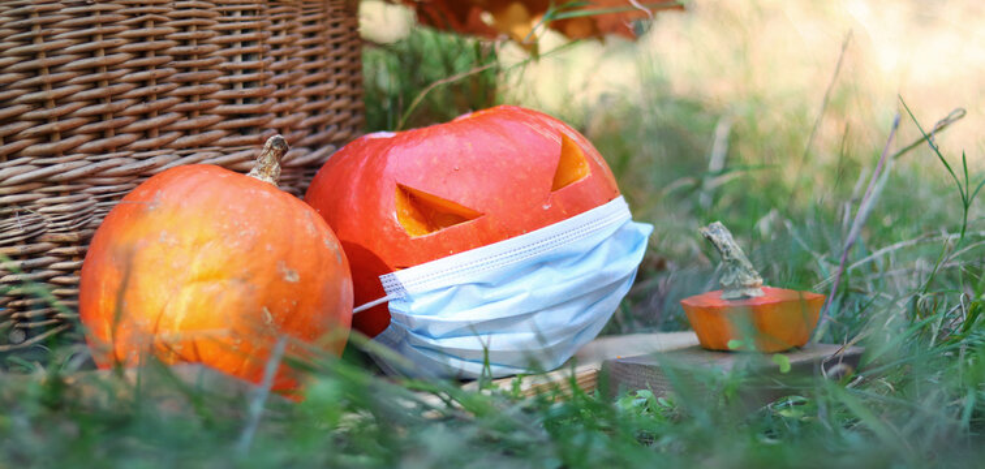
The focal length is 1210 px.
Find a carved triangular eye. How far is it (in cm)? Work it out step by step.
Position in the image: (429, 211)
Endpoints: (396, 206), (481, 215)
Span in pixels = sqrt((481 - 396)**2 + (215 - 206)**2) = 85 px
True span ~ 5.0 cm
Distance from the camera = focal length * true span / span in pixels = 1210 * 5.0 / 85 = 71.2 cm
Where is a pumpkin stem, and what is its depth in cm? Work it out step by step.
Position in the image: (734, 265)
Endpoints: (713, 223), (751, 297)
Span in pixels = sqrt((751 - 713)**2 + (297 - 223)**2) = 83 px
True span ~ 5.0 cm
Distance from the camera = focal length * true span / span in pixels = 1210 * 5.0 / 83 = 72.9 cm
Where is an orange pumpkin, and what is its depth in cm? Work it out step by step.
Position in the image: (454, 192)
Endpoints: (331, 226), (594, 150)
Span in pixels = sqrt((594 - 331)**2 + (226 - 150)**2) = 274 px
True span ~ 16.0 cm
Distance from the camera = focal length * true span / span in pixels = 1210 * 16.0 / 274 = 70.7 cm
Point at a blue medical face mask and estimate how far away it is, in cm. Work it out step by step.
Position in the image: (513, 298)
Endpoints: (381, 343), (644, 246)
Span in pixels = sqrt((644 - 381)**2 + (343 - 246)**2) = 280 px
True span ~ 16.1 cm
Distance from the camera = focal length * true span / span in pixels = 1210 * 16.1 / 280 = 69.6 cm
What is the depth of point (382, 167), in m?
0.712
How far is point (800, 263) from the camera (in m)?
0.856
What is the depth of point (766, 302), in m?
0.698
